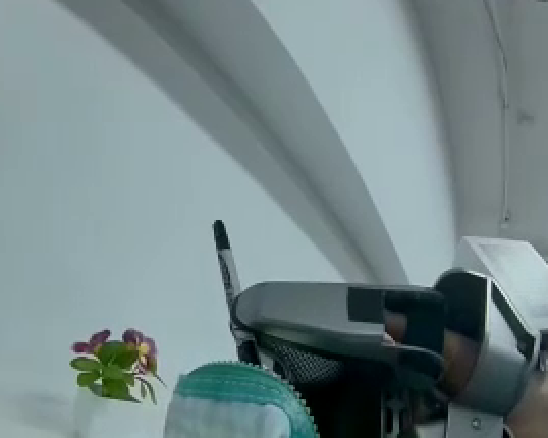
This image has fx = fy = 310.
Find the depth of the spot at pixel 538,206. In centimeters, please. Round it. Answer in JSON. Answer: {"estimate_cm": 294}
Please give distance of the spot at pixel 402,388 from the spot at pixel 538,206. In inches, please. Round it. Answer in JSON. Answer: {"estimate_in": 158}
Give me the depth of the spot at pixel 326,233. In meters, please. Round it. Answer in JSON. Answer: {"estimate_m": 1.05}
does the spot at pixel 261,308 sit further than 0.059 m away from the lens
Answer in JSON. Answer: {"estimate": true}
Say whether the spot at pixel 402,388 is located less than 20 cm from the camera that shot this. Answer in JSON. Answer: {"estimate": true}
